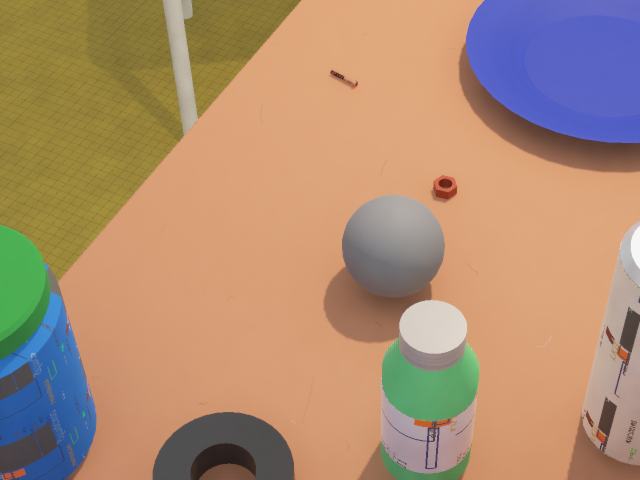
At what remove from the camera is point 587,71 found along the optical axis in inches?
31.23

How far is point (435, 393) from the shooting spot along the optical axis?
0.537 metres

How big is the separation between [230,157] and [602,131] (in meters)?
0.231

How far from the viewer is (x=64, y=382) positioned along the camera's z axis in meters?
0.560

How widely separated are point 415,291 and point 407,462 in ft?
0.363

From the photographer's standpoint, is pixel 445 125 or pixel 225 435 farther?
pixel 445 125

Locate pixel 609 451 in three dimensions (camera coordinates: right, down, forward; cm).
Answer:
(14.3, 10.5, 59.4)

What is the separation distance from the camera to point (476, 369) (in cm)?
55.0

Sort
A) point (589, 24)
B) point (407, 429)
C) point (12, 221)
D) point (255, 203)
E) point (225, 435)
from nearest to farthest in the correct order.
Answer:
point (407, 429), point (225, 435), point (255, 203), point (589, 24), point (12, 221)

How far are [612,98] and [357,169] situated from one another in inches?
6.88

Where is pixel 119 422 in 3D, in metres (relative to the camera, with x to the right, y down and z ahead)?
(-0.104, 0.095, 0.624)

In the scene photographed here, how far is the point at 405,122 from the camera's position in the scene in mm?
771

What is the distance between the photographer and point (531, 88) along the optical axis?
0.780 m

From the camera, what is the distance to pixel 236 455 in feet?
1.964

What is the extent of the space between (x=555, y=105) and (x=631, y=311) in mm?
275

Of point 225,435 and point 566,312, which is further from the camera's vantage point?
point 566,312

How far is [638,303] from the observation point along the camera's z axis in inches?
20.21
